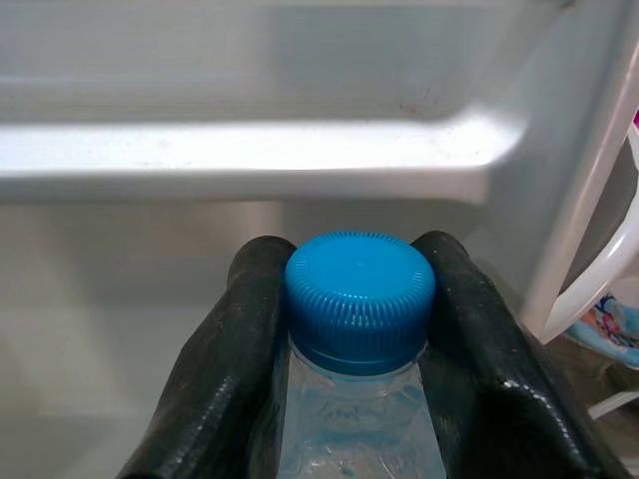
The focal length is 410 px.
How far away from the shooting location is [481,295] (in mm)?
70

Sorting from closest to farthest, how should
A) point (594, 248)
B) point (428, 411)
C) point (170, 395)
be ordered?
point (170, 395) → point (428, 411) → point (594, 248)

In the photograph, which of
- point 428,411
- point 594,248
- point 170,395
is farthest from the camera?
point 594,248

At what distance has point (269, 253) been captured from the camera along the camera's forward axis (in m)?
0.08

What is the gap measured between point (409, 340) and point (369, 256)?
1.8cm

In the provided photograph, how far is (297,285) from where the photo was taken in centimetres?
7.5

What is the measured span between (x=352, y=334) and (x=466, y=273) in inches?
0.97

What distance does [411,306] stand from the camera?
7.2 centimetres

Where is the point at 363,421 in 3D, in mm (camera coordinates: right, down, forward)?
(10, 41, 89)

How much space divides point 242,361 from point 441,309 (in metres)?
0.04

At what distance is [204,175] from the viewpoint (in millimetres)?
110

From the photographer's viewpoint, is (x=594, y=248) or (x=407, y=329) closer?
(x=407, y=329)

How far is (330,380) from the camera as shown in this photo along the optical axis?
8.1cm

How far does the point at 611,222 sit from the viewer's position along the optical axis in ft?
0.97

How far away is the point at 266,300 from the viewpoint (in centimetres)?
6.8

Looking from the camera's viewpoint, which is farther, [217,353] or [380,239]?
[380,239]

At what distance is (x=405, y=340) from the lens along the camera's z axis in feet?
0.24

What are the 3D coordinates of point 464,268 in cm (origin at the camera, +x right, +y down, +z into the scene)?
(2.8, 0.7, 7.7)

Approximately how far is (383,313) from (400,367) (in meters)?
0.01

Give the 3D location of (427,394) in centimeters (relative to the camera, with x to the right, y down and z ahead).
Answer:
(2.2, 3.3, 8.2)

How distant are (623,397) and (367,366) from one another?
904 mm

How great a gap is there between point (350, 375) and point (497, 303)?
0.03 m

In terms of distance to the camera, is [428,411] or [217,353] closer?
[217,353]
